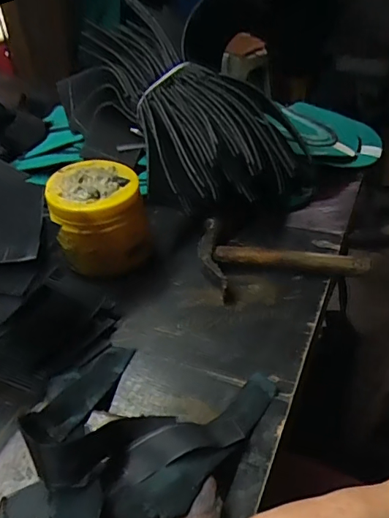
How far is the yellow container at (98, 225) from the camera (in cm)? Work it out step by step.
Opposite edges: (98, 159), (98, 276)
Actual span ≈ 12.7 cm
Apparent span = 276 − 159 = 117 px
Focal length ≈ 480 px
Depth = focal length × actual span ÷ apparent span = 480 × 12.7 ÷ 117 = 52.1 cm
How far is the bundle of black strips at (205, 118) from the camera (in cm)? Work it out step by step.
Opposite edges: (80, 36), (305, 203)
Actual span ≈ 37.1 cm
Apparent span = √((305 − 80)² + (203 − 36)²) = 280 px
Depth = focal length × actual span ÷ apparent span = 480 × 37.1 ÷ 280 = 63.6 cm
